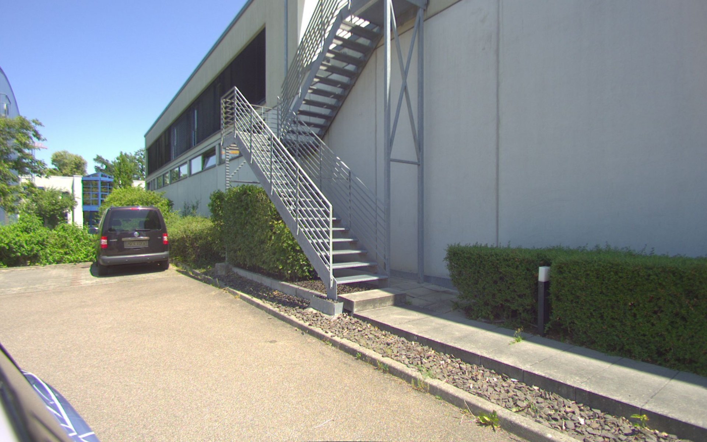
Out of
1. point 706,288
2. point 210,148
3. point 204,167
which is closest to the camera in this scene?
point 706,288

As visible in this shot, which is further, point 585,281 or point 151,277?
point 151,277

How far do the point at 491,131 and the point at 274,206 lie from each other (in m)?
3.89

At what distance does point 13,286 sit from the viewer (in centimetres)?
880

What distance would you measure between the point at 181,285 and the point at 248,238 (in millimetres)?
2318

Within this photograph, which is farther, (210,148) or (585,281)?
(210,148)

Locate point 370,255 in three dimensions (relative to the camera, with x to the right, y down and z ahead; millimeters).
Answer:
(380, 590, 6163)

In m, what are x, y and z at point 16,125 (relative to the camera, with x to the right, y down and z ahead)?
(-12.49, -3.45, 13.83)

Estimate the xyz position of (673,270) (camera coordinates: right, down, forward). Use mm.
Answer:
(2698, 410, 3045)

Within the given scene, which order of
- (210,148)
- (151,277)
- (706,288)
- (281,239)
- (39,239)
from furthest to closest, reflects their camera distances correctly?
(210,148) > (39,239) > (151,277) > (281,239) > (706,288)

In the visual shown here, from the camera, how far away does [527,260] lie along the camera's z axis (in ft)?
13.3

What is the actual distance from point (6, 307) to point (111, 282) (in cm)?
253

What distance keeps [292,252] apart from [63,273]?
844 centimetres

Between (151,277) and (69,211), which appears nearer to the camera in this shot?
(151,277)

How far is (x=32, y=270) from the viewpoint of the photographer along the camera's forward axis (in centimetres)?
1151

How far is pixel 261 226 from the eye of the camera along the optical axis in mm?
7098

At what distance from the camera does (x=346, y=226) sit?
6.67m

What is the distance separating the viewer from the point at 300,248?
690 cm

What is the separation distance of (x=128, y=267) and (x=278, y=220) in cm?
602

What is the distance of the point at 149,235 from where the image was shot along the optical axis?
1011cm

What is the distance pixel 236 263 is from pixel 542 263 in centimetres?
635

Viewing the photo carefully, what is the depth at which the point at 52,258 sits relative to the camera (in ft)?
40.1

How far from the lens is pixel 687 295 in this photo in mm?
2975
